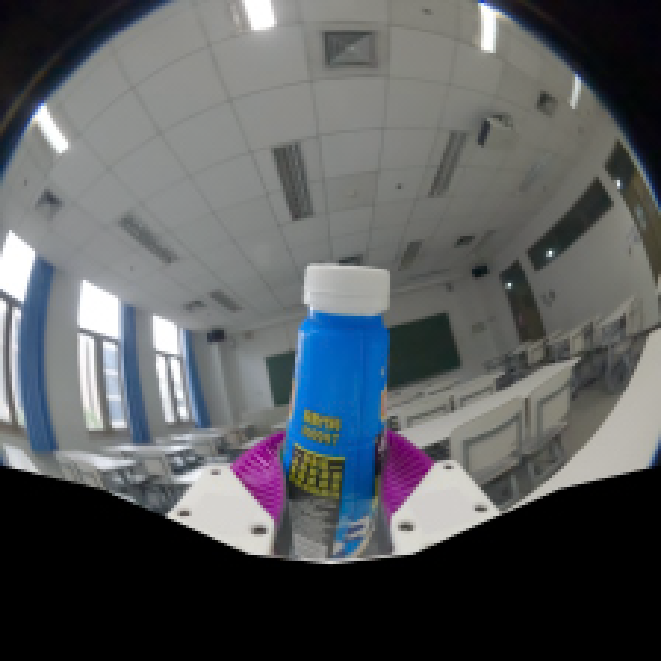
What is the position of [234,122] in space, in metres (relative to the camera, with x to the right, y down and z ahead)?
(-0.742, -1.595, 1.381)

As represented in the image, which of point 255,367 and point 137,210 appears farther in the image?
point 255,367

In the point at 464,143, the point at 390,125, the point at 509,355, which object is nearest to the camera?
the point at 390,125

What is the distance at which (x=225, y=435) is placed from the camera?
3.15m

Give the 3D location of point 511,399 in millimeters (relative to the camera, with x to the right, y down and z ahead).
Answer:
(815, 317, 917)

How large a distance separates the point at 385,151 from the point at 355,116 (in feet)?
1.89

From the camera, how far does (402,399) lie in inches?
116.13

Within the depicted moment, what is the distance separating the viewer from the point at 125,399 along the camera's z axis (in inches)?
117.76

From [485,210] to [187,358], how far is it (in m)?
6.73

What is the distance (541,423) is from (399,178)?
8.992 ft

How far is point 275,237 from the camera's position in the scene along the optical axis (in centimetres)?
318.9

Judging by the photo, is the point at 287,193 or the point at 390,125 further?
the point at 287,193

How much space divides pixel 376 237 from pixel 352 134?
2076mm

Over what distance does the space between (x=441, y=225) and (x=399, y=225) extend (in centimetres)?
80.0

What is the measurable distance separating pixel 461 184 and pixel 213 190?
9.797 feet

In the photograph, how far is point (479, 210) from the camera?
335.8 centimetres

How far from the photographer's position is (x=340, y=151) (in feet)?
6.57

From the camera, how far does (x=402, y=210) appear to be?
3.19 meters

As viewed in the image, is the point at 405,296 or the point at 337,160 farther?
the point at 405,296

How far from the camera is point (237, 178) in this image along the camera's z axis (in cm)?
201.8

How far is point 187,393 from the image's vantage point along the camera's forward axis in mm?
5132

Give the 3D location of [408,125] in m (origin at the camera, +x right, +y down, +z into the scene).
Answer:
(0.715, -1.876, 1.720)

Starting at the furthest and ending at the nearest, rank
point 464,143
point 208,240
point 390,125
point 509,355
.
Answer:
point 509,355
point 208,240
point 464,143
point 390,125
